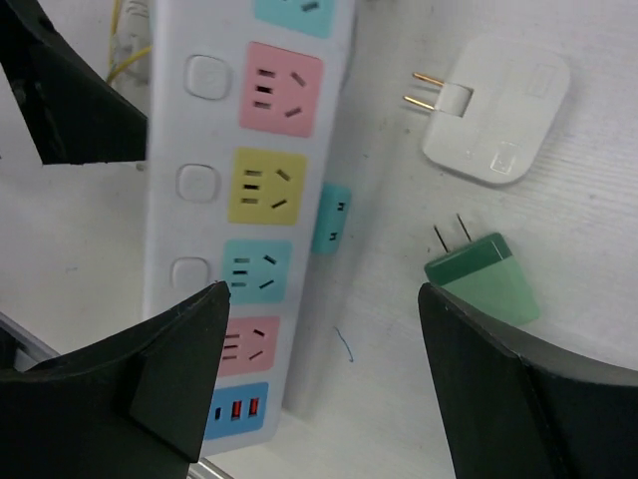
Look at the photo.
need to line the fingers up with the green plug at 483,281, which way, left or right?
For the green plug at 483,281, it's right.
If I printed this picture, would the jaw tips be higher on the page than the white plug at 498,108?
No.
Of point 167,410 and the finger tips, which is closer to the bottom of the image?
Point 167,410 is closer to the bottom edge than the finger tips.
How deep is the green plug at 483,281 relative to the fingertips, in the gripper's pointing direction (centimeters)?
Around 2.4 centimeters forward.
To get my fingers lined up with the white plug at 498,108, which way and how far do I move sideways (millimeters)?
Roughly 84 millimeters right for the white plug at 498,108.
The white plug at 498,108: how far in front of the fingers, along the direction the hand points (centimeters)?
8.9 centimeters ahead.
